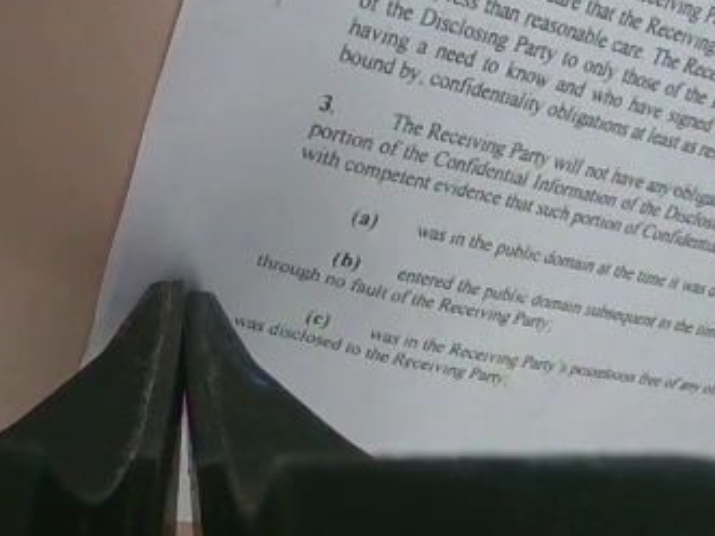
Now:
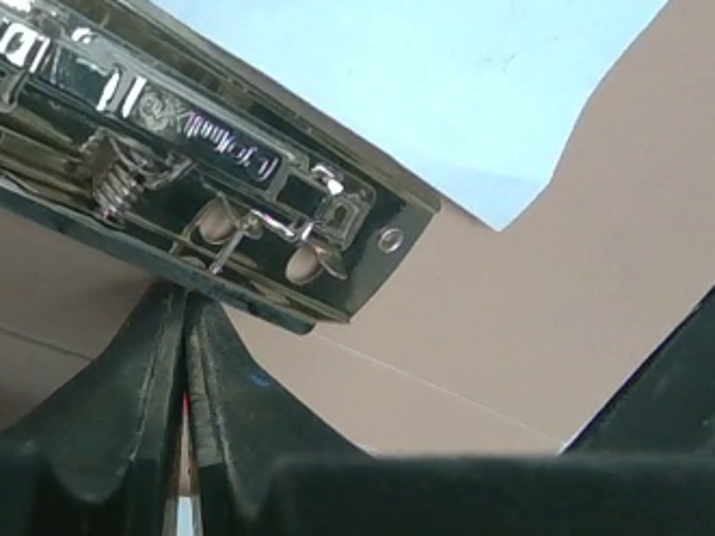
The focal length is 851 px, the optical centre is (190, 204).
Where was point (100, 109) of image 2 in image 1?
out of view
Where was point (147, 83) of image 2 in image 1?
out of view
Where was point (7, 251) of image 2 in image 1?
out of view
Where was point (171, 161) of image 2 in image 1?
out of view
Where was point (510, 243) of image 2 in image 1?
out of view
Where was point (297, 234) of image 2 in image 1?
out of view
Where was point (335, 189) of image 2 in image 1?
out of view
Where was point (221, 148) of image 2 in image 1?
out of view
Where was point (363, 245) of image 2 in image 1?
out of view
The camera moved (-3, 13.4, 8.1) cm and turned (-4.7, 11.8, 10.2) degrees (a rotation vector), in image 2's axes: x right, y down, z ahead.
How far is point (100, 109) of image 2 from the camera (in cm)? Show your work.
Match in image 1: out of view, so can't triangulate
Depth by eye ≈ 12.7 cm
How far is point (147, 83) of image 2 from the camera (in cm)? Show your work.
Match in image 1: out of view, so can't triangulate
Depth by eye ≈ 12.8 cm
